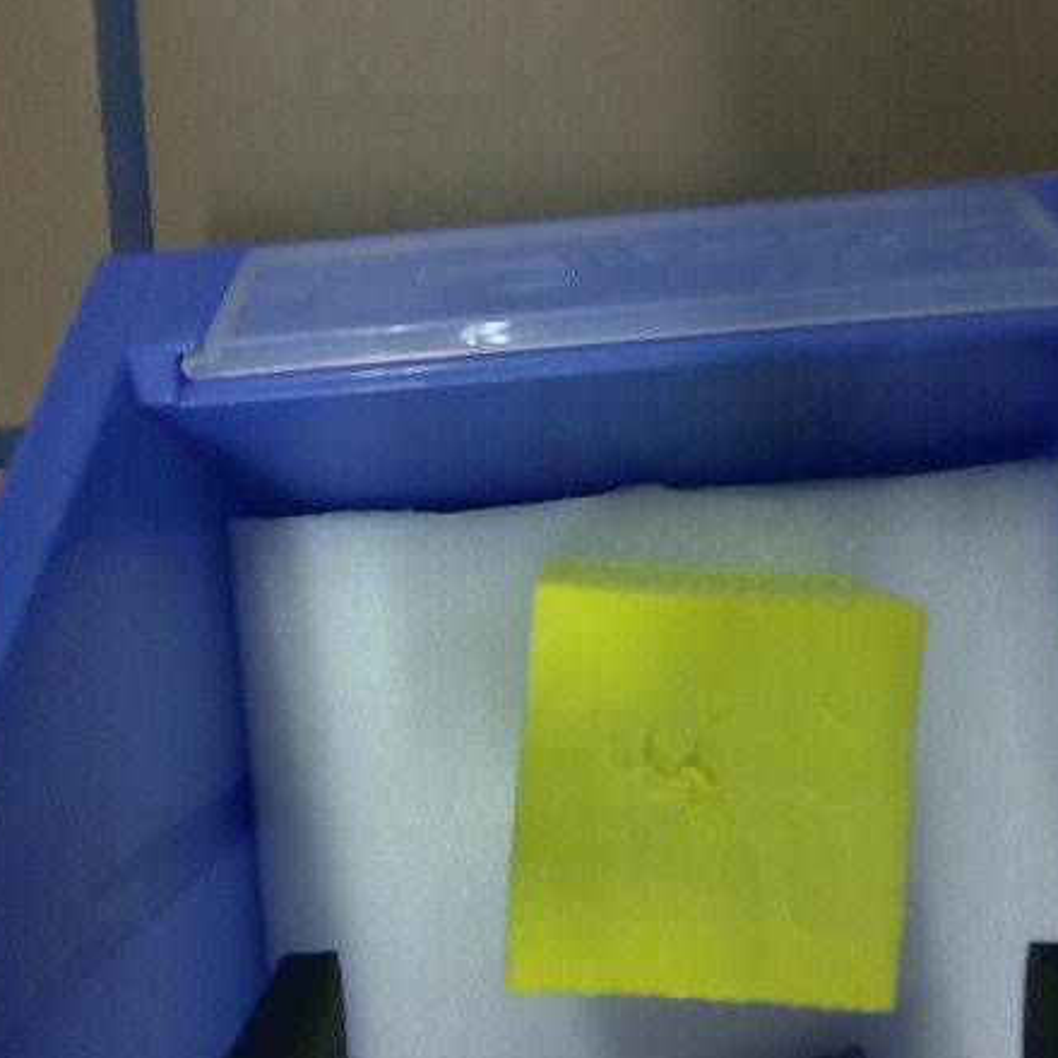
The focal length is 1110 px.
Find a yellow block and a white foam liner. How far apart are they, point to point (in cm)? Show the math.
Yellow block: pixel (717, 777), depth ≈ 16.3 cm
White foam liner: pixel (376, 792), depth ≈ 22.7 cm
Difference across the image ≈ 6.4 cm
Depth difference = 22.7 − 16.3 = 6.4 cm
Straight-line distance = √(difference across the image² + depth difference²) = √(6.4² + 6.4²) = 9.1 cm
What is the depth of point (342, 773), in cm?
22.6
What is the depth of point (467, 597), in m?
0.225
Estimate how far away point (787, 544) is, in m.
0.224
